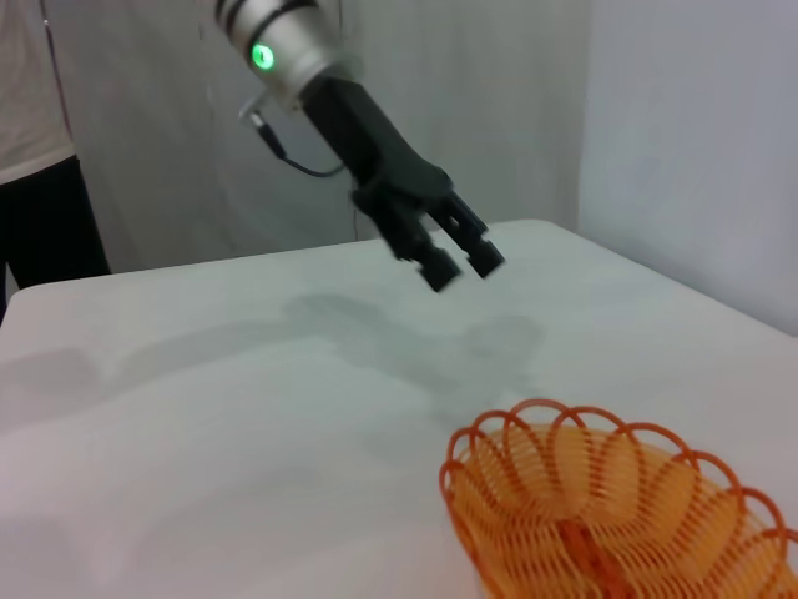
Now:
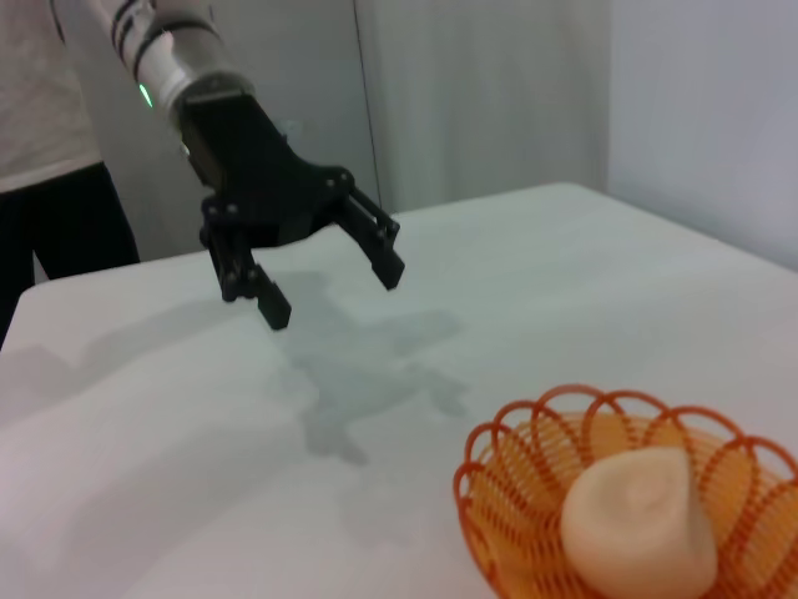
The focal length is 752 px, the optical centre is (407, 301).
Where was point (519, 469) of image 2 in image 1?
[491, 471]
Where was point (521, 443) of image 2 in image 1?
[495, 448]
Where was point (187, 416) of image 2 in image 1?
[178, 416]
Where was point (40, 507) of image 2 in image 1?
[38, 492]
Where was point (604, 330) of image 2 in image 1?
[569, 357]
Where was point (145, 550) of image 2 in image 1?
[140, 535]
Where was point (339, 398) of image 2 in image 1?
[323, 407]
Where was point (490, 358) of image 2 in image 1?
[464, 378]
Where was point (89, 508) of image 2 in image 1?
[85, 495]
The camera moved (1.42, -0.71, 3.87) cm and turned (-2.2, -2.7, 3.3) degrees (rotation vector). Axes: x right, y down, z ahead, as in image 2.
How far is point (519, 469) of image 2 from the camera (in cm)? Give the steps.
Same point in image 1: (491, 471)
Lens distortion: small
Corrected for the turn = (491, 471) rotated by (2.2, 2.7, -3.3) degrees = (535, 436)
Shift in y = 436 - 469 = -33 px
Pixels from centre = 436 - 301 = 135 px
Depth = (focal length · move down - pixels from centre · move ahead) / shift = (752 · (-0.71) - 135 · 3.87) / (-33) = (-533.92 - 522.45) / (-33) = -1056.37 / (-33) = 32.0 cm
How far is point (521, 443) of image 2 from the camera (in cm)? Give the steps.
Same point in image 1: (495, 448)
Lens distortion: small
Corrected for the turn = (495, 448) rotated by (2.2, 2.7, -3.3) degrees = (538, 413)
Shift in y = 413 - 443 = -30 px
Pixels from centre = 413 - 301 = 112 px
Depth = (focal length · move down - pixels from centre · move ahead) / shift = (752 · (-0.71) - 112 · 3.87) / (-30) = (-533.92 - 433.44) / (-30) = -967.36 / (-30) = 32.2 cm
